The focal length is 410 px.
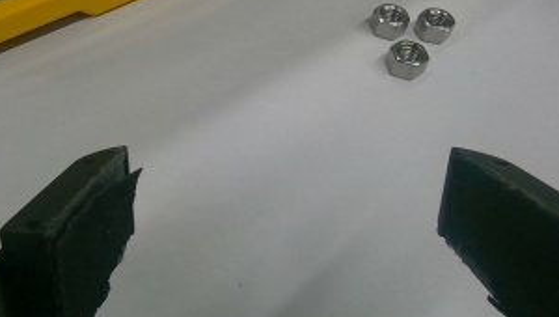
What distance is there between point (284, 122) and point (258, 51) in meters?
0.058

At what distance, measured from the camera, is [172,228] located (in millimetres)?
182

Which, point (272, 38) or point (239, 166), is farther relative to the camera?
point (272, 38)

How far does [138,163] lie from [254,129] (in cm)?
6.3

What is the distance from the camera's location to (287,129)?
0.219m

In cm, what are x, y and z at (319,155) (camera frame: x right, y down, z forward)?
(2.0, -0.2, 21.1)

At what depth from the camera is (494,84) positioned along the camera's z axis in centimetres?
25.0

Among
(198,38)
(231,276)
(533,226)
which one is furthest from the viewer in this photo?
(198,38)

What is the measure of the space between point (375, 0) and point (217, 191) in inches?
7.38

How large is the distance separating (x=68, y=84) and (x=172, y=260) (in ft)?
0.411

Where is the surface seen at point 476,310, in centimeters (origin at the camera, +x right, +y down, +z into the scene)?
(8.1, 6.3, 17.5)

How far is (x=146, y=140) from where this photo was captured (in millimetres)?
208

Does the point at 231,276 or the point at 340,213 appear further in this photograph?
the point at 340,213

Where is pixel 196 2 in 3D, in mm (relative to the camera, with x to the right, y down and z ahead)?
(-58, -108, 274)

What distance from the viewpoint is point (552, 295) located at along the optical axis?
7.3 centimetres

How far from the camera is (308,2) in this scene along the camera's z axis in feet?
0.926

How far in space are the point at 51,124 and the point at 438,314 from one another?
0.208 meters

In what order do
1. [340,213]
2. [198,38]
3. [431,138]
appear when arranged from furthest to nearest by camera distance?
[198,38] → [431,138] → [340,213]

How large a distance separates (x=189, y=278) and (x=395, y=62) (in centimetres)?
16.8

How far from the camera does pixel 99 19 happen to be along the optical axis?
25.8cm

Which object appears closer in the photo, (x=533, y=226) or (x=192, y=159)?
(x=533, y=226)

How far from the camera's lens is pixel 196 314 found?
0.535ft

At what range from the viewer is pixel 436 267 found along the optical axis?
0.602 feet
